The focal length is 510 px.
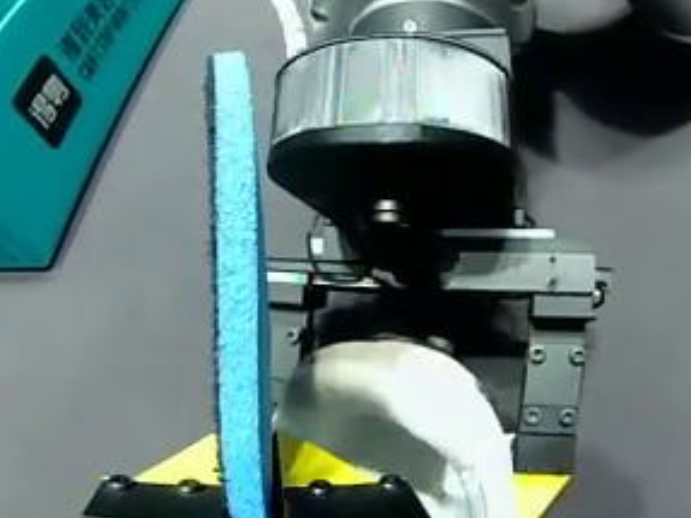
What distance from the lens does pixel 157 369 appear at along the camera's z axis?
0.265m

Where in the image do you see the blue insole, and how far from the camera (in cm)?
[232, 225], 8.8 cm

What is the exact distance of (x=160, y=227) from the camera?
319mm

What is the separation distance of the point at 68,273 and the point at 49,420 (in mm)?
109

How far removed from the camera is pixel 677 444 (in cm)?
17.7

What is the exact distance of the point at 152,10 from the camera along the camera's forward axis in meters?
0.438

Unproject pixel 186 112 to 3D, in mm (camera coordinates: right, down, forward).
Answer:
(-124, -116, 377)

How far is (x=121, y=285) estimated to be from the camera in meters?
0.303

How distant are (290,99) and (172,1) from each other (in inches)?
17.36

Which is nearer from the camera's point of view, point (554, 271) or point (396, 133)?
point (396, 133)

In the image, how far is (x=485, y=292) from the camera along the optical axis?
0.165 meters

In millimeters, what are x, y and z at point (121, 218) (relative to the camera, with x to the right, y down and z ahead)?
(-157, -29, 335)

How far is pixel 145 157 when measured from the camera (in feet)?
1.190

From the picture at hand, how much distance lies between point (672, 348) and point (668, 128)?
135 millimetres

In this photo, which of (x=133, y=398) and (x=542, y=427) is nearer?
(x=542, y=427)

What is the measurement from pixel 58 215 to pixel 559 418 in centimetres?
34.8

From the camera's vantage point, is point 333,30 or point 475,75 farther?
point 333,30

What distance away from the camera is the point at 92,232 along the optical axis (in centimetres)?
33.7
